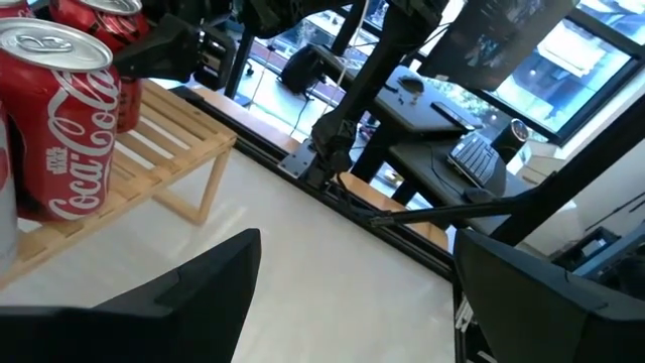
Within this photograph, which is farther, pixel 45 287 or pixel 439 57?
pixel 439 57

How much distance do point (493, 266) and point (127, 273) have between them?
43.5 cm

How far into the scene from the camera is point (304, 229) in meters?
0.601

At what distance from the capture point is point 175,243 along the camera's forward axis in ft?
1.507

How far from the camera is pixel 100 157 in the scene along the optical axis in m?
0.217

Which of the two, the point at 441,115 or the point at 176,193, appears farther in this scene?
the point at 441,115

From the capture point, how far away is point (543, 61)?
298.4cm

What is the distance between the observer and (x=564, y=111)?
3.076 metres

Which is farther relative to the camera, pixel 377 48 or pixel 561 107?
pixel 561 107

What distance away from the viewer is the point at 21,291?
0.336 m

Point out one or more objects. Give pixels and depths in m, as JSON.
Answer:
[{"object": "shelf", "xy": [172, 151], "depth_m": 0.347}, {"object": "red can", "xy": [60, 120], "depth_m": 0.180}]

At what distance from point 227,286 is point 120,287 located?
1.267ft

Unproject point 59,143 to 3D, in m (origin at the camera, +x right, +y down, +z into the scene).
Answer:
(-0.155, -0.024, 0.188)

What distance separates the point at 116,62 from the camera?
23.4 centimetres

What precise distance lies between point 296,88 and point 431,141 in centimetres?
228.9

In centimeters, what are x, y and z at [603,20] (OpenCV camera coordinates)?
(238.5, -140.6, 277.3)

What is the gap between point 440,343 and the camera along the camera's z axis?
54.1 cm

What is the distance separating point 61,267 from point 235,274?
1.331 feet
